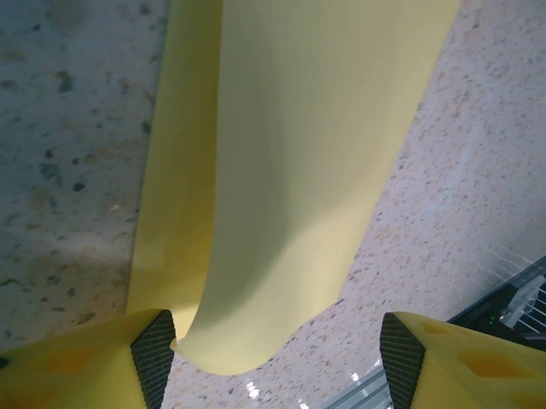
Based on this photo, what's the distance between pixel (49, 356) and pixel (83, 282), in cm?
2 cm
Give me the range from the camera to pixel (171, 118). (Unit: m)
The depth is 0.08 m.
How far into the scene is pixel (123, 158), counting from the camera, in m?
0.07 m.
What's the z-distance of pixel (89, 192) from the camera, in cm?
Roughly 7 cm.
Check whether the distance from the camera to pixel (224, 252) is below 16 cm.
Yes
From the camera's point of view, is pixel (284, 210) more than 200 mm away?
No
